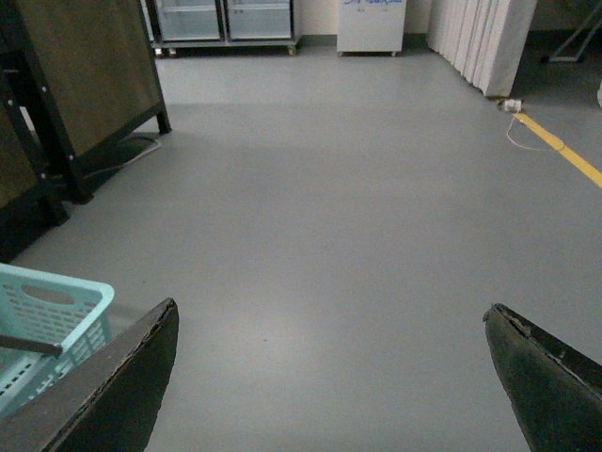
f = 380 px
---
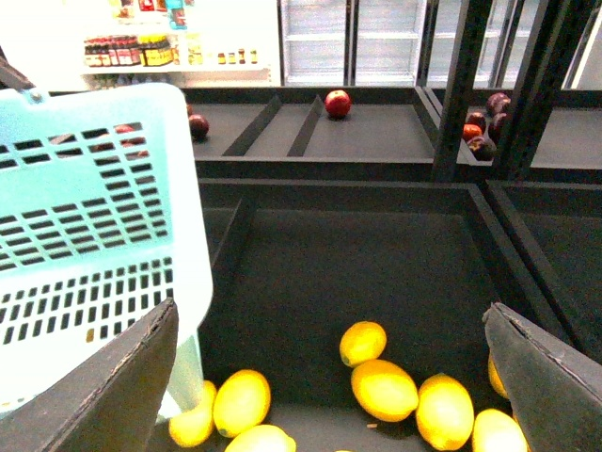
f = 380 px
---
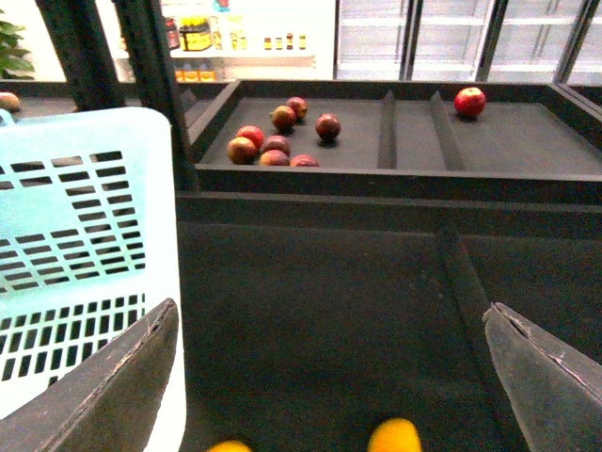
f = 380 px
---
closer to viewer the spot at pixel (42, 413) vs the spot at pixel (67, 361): The spot at pixel (42, 413)
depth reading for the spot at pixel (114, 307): 0.39 metres
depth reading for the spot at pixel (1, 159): 0.30 metres
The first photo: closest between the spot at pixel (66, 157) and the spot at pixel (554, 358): The spot at pixel (554, 358)
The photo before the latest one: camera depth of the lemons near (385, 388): 0.46 metres
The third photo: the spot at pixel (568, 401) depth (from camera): 0.07 metres
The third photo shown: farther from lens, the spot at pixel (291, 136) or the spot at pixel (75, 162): The spot at pixel (291, 136)
